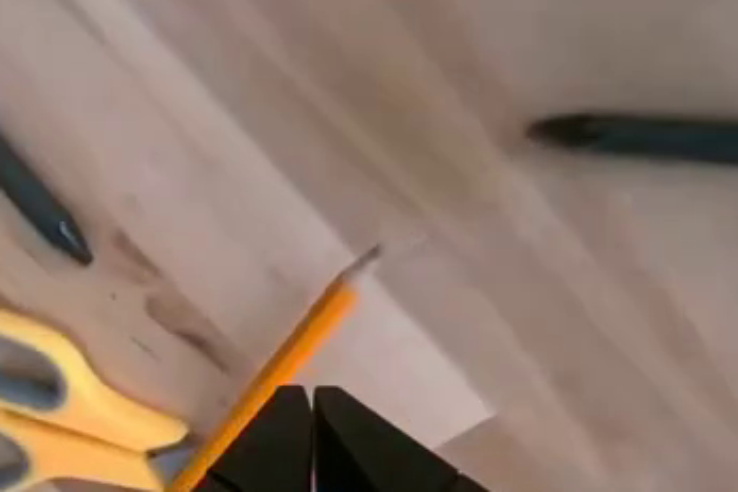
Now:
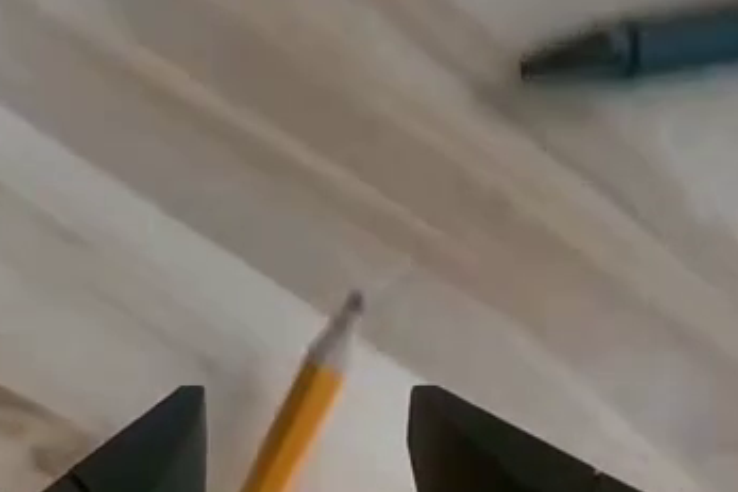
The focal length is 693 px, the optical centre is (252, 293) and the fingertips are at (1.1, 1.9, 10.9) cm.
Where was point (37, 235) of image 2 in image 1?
[190, 158]
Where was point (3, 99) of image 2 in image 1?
[194, 70]
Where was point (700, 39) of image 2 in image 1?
[656, 138]
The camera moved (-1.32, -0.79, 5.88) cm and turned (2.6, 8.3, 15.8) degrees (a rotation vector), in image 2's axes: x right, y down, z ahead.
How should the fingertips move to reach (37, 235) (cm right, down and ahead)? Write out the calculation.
In image 1: (190, 158)
Lens distortion: small
Corrected for the turn = (190, 158) rotated by (-2.6, -8.3, -15.8) degrees = (58, 223)
Disparity in x = 58 - 37 = 21 px
Pixels from centre = 58 - 252 = -194 px
Depth = (focal length * move right - pixels from centre * move ahead) / disparity = (693 * (-1.32) - (-194) * 5.88) / 21 = (-914.76 - (-1140.72)) / 21 = 225.96 / 21 = 10.8 cm
Right of the camera = (x - centre x) * depth / focal length = (37 - 252) * 10.8 / 693 = -3.4 cm
Down from the camera = (y - centre y) * depth / focal length = (235 - 293) * 10.8 / 693 = -0.9 cm
From the fingertips = (right, down, depth) - fingertips = (-3.4, -0.9, 10.8) - (1.1, 1.9, 10.9) = (-4.5, -2.8, -0.1) cm
Between the fingers? no
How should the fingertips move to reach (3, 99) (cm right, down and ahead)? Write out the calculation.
In image 1: (194, 70)
Lens distortion: small
Corrected for the turn = (194, 70) rotated by (-2.6, -8.3, -15.8) degrees = (38, 136)
Disparity in y = 136 - 99 = 37 px
Pixels from centre = 136 - 293 = -157 px
Depth = (focal length * move down - pixels from centre * move ahead) / disparity = (693 * (-0.79) - (-157) * 5.88) / 37 = (-547.47 - (-923.16)) / 37 = 375.69 / 37 = 10.2 cm
Right of the camera = (x - centre x) * depth / focal length = (3 - 252) * 10.2 / 693 = -3.7 cm
Down from the camera = (y - centre y) * depth / focal length = (99 - 293) * 10.2 / 693 = -2.9 cm
From the fingertips = (right, down, depth) - fingertips = (-3.7, -2.9, 10.2) - (1.1, 1.9, 10.9) = (-4.8, -4.8, -0.7) cm
Between the fingers? no
